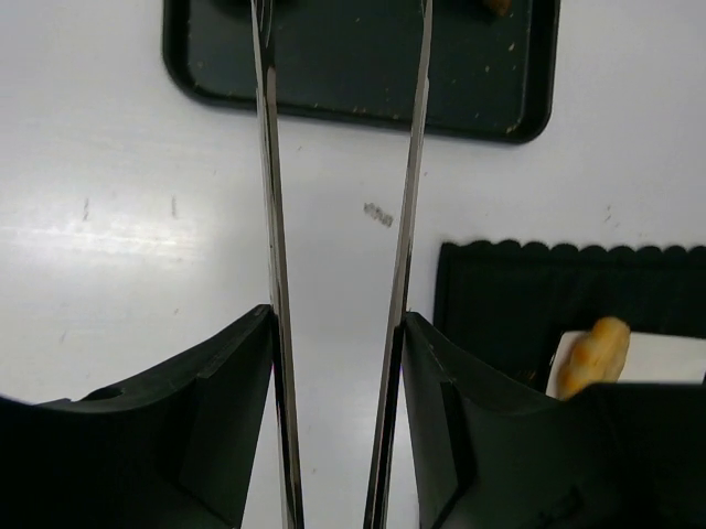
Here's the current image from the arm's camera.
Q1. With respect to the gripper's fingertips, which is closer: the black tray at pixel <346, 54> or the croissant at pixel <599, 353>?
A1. The black tray.

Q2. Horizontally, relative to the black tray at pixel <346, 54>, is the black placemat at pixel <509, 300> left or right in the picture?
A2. Right.

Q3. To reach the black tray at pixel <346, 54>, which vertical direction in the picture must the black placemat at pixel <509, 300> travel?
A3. Up.

